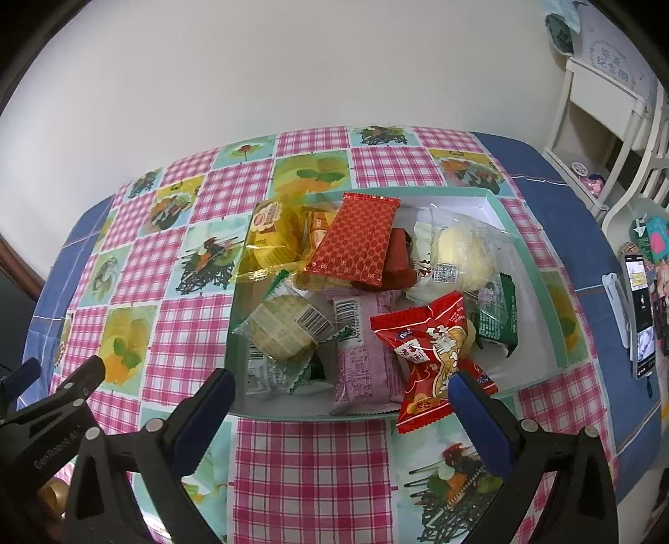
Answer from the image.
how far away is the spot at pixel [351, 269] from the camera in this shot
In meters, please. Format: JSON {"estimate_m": 0.196}
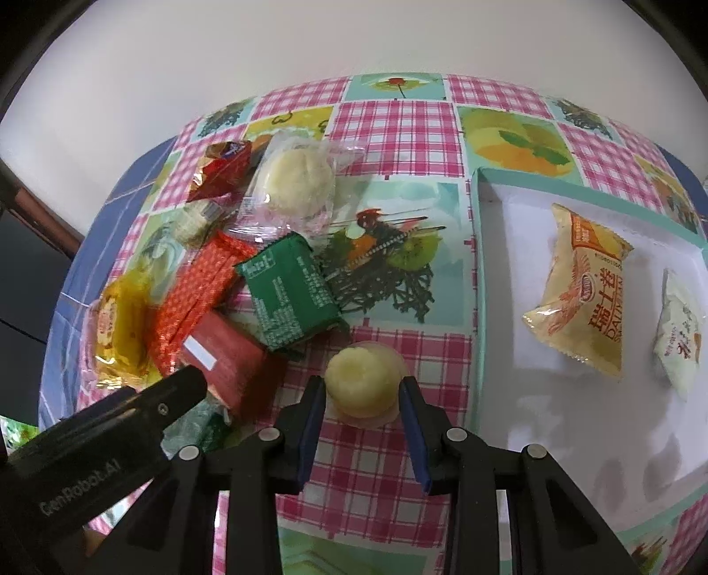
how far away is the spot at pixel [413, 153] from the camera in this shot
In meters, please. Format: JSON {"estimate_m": 0.197}
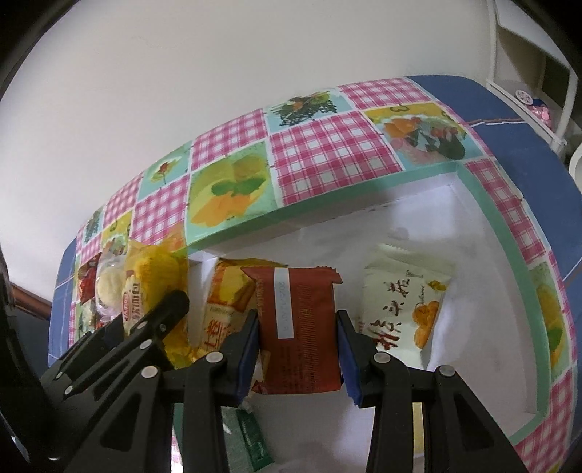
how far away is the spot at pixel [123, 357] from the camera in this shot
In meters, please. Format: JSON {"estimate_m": 0.076}
